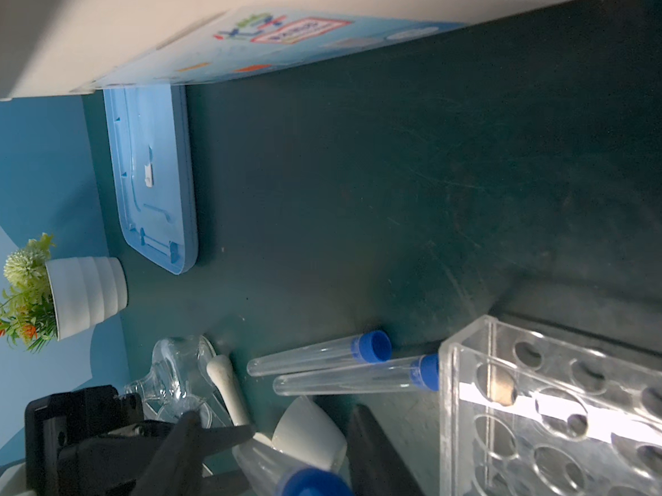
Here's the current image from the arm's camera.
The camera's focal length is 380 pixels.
| point (433,270) depth (mm) | 197 |
| point (20,351) z-depth (mm) | 658 |
| point (476,290) depth from viewpoint (mm) | 184 |
| more distant of point (7,403) / point (30,297) | point (7,403) |
| viewer distance to point (598,271) (mm) | 152 |
| range point (7,403) to point (476,290) (mm) | 855 |
| point (507,490) depth estimate (mm) | 158 |
